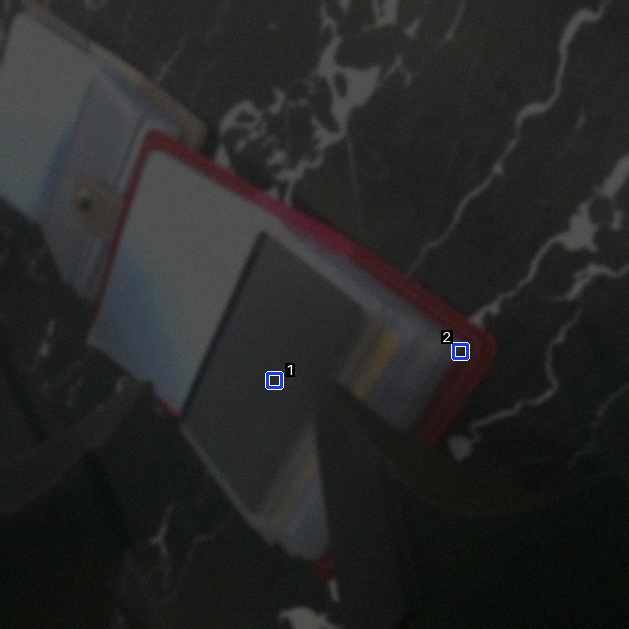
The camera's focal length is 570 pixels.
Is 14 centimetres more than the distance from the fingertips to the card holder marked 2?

yep

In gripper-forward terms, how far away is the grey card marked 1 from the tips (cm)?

2.6 centimetres

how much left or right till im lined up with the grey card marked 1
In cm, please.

1.4 centimetres right

